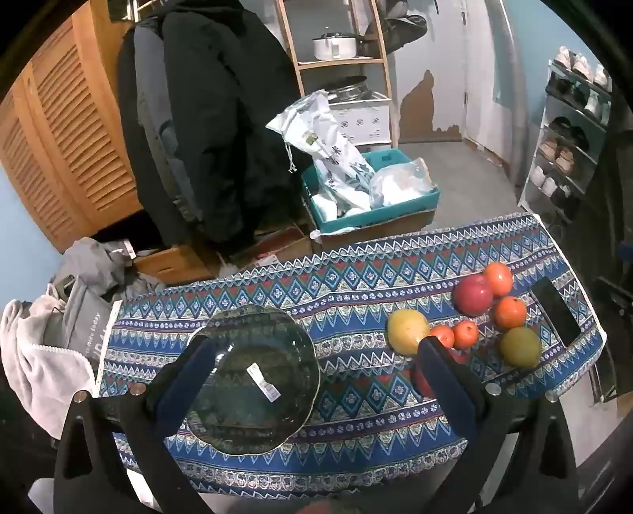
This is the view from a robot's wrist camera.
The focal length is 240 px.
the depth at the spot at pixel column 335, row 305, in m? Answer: 0.390m.
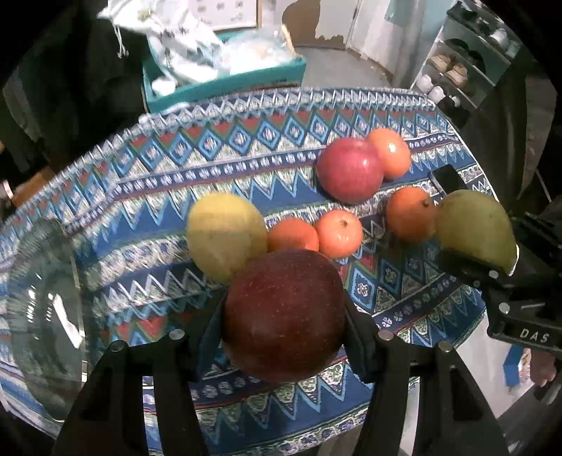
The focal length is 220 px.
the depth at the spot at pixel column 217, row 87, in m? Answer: 0.330m.
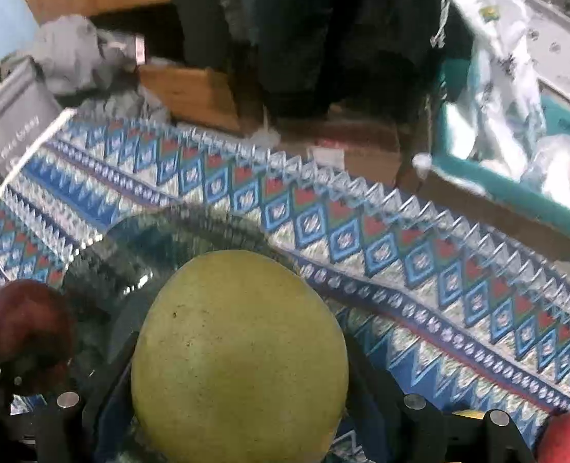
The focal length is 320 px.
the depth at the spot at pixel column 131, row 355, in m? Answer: 0.087m.
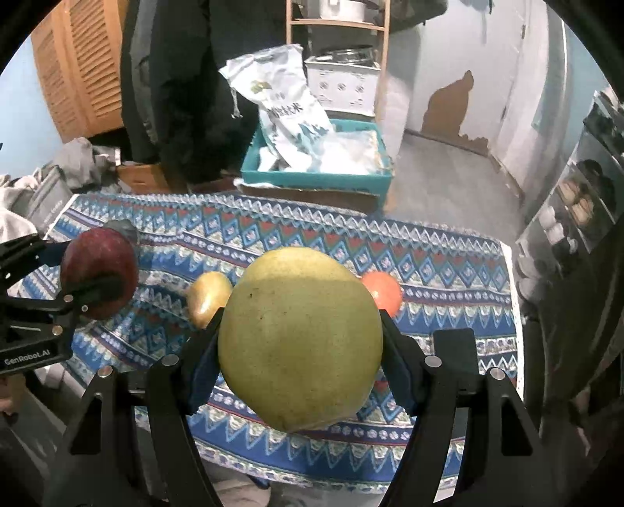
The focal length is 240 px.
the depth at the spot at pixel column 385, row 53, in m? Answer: 0.486m.
